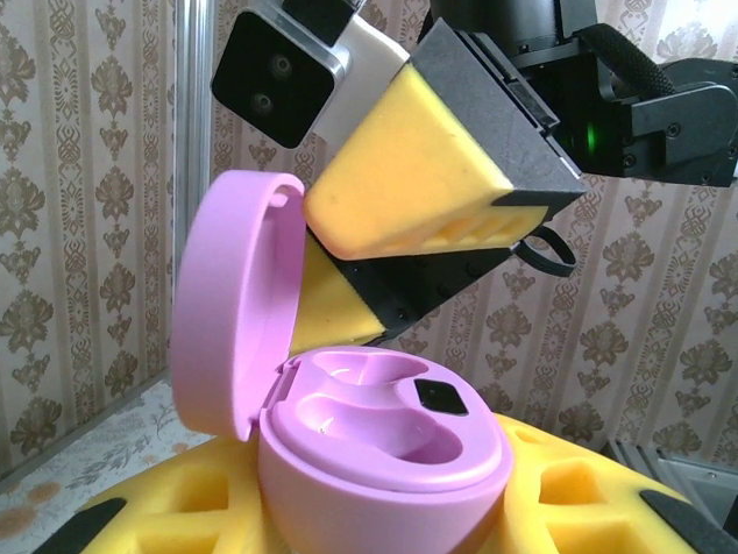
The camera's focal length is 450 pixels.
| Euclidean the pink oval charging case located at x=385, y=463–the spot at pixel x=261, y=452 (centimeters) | 2.1 |
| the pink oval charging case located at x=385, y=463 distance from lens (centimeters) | 6.4 |
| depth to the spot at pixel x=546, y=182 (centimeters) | 10.1 |
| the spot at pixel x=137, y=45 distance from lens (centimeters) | 60.4 |
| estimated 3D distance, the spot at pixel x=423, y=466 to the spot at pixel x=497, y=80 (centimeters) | 11.0 |
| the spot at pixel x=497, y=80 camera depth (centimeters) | 13.0 |
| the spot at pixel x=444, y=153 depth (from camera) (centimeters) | 8.9 |
